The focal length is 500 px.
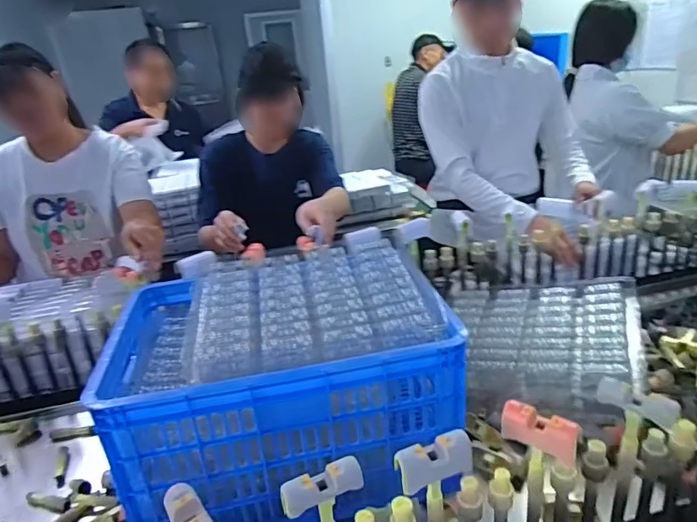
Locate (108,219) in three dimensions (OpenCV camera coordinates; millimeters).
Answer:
(-631, -110, 1309)

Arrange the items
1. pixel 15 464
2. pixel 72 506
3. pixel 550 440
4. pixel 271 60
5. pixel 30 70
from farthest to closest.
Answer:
pixel 271 60 > pixel 30 70 > pixel 15 464 > pixel 72 506 > pixel 550 440

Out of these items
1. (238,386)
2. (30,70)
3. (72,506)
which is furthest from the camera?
(30,70)

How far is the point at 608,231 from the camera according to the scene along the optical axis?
1234 millimetres

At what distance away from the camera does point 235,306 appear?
0.752 meters

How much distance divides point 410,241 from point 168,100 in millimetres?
1904

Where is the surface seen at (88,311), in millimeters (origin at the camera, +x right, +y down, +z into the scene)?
(-550, 106, 1054)

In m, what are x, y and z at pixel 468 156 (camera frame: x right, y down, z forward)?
(0.349, -0.306, 1.452)

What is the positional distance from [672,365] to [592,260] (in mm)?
390

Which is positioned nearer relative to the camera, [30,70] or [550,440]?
[550,440]

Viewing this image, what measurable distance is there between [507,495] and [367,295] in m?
0.331

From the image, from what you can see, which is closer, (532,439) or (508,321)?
(532,439)

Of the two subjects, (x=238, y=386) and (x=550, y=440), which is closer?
(x=550, y=440)

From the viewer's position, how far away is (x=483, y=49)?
1407 mm

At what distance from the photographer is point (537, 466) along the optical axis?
53.6 cm

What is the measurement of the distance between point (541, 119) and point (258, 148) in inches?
34.48

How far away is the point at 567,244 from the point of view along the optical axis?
1.238m

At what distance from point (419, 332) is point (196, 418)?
30.9 cm

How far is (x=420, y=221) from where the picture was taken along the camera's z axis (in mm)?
1133

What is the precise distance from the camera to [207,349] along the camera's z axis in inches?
25.85

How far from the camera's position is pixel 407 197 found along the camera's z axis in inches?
87.07

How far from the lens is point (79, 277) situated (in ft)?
4.232

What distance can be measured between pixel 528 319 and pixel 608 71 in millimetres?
1262
